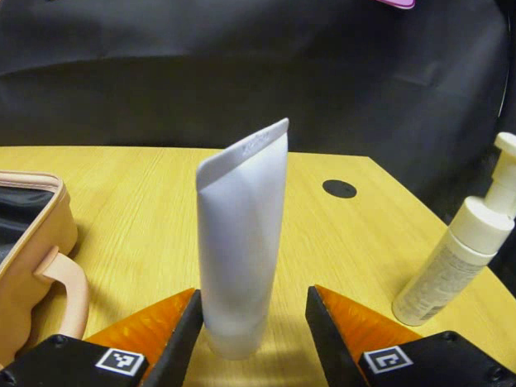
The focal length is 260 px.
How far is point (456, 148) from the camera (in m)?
0.49
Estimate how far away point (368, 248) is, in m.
0.26
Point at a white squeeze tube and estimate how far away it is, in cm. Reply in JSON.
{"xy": [241, 174], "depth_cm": 8.4}
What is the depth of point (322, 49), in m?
0.38
